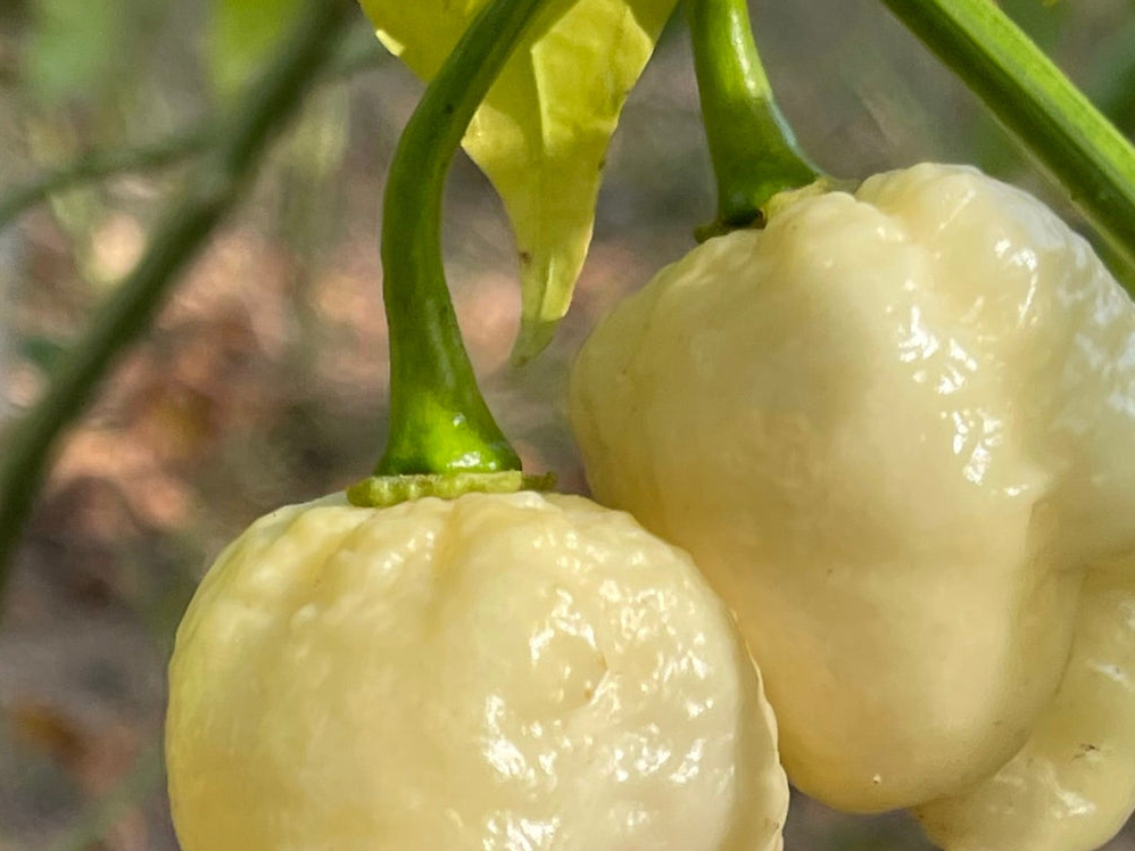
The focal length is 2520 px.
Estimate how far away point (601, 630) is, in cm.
18.3
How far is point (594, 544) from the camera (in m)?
0.18
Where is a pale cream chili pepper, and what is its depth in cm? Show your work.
Position in the image: (933, 510)
Opposite edges: (776, 201), (1102, 842)
Size in the image = sqrt((1102 - 776)^2 + (842 - 201)^2) = 719 px
True size ≈ 5.4 cm
Distance = focal length * true size / size in the image = 2520 * 5.4 / 719 = 18.9 cm
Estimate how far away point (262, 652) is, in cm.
18.3
